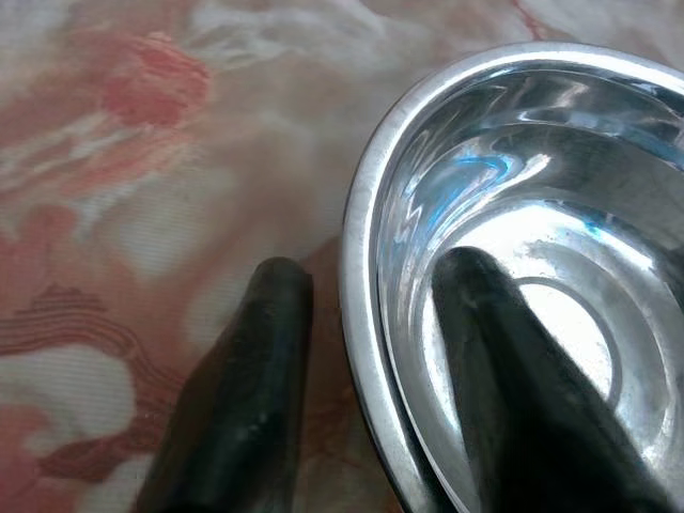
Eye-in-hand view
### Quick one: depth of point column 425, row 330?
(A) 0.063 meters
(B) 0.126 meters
B

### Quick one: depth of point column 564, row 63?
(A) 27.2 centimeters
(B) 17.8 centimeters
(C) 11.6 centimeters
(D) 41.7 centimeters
C

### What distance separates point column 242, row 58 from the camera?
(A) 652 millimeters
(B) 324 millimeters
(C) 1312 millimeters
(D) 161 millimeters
D

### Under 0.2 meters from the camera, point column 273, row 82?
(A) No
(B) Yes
B

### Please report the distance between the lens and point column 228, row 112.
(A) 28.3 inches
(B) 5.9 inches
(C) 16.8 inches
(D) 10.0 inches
B

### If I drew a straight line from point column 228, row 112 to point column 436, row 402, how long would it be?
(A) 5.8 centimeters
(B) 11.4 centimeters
B

